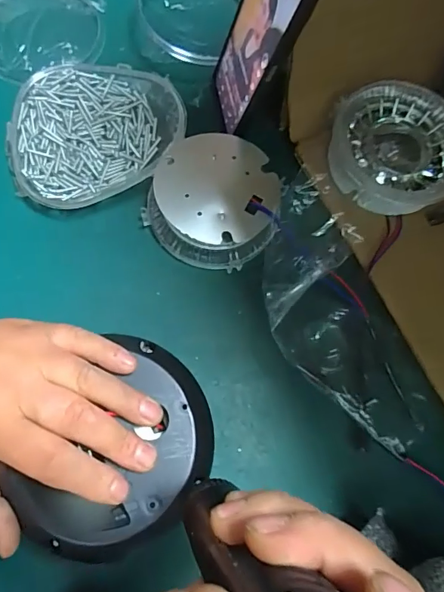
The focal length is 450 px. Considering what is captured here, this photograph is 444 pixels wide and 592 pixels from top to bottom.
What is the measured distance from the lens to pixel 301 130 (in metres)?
0.405

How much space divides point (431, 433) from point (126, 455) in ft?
0.776

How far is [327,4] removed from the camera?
1.091 feet

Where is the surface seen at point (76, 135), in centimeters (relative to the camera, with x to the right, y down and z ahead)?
(-12.9, -14.1, 38.5)

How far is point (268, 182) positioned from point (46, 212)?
18.7 centimetres

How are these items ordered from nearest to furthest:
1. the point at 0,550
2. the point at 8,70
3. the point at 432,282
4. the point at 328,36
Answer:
1. the point at 0,550
2. the point at 328,36
3. the point at 8,70
4. the point at 432,282

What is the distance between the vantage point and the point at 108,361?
0.844 feet

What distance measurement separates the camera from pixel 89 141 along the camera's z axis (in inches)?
15.24

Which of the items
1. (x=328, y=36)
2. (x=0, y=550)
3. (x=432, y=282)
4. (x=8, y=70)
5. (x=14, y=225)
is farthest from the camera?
(x=14, y=225)

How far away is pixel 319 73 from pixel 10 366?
1.072ft

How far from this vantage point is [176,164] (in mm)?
362

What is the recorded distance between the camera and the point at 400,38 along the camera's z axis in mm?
385

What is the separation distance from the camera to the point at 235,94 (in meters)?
0.389

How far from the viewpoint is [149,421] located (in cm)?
25.2

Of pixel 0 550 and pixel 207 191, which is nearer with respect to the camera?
pixel 0 550

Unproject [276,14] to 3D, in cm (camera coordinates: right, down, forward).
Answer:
(3.6, -19.4, 31.3)

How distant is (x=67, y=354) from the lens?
0.248m

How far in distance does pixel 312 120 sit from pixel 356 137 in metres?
0.041

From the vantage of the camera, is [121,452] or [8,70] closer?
[121,452]

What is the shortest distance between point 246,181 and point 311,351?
0.147m

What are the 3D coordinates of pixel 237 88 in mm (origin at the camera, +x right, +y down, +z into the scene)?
(12, -176, 381)

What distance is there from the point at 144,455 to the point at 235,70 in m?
0.319
